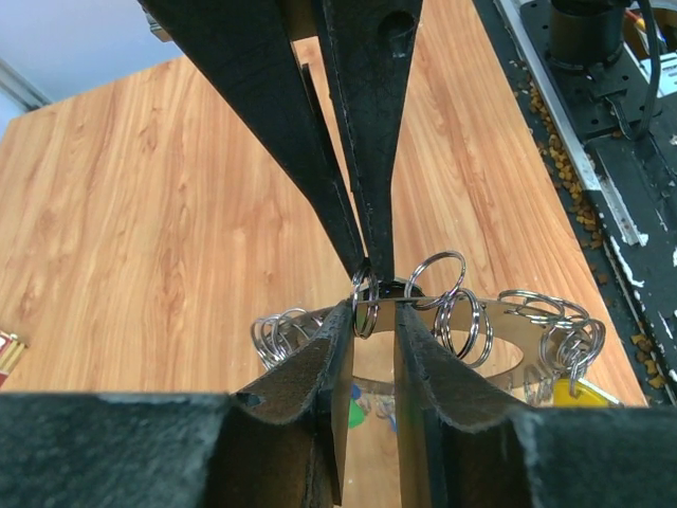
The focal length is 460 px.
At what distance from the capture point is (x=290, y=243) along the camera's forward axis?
1.439ft

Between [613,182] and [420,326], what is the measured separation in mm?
317

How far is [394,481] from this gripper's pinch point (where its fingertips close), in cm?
20.8

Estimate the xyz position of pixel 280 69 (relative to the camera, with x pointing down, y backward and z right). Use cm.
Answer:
(-3.6, -9.0, -1.1)

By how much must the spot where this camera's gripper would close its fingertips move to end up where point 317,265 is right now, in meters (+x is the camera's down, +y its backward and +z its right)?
(-0.009, -0.266, -0.030)

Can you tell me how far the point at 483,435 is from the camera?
0.039m

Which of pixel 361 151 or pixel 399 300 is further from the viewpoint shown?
pixel 399 300

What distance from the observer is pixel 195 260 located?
471 millimetres

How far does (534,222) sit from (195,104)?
1.491ft

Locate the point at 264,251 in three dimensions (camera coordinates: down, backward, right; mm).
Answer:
(-2, -445, -69)

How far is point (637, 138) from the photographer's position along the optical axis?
0.357 metres

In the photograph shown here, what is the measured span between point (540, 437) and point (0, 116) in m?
0.922

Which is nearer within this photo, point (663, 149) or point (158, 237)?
point (663, 149)

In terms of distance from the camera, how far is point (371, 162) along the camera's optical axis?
0.110 m

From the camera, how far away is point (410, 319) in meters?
0.130

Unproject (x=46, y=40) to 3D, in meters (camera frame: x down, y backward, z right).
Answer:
(-0.318, -0.719, -0.434)

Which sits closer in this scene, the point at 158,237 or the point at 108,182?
the point at 158,237

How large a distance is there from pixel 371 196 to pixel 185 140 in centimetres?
51.3

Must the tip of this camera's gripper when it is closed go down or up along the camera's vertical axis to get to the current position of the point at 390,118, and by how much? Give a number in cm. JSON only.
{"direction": "up", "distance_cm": 4.9}

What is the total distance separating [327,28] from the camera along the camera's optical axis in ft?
0.281

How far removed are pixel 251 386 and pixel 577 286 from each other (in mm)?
308

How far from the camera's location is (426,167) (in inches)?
16.78

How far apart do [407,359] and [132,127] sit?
63.3 cm

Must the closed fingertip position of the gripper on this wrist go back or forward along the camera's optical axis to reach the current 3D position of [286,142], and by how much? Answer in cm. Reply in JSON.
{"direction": "back", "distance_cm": 4.6}

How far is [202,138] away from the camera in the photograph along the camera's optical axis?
1.863ft

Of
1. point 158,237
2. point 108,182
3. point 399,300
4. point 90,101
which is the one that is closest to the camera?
point 399,300

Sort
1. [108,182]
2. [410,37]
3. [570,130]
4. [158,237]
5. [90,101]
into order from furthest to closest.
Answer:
[90,101] → [108,182] → [158,237] → [570,130] → [410,37]
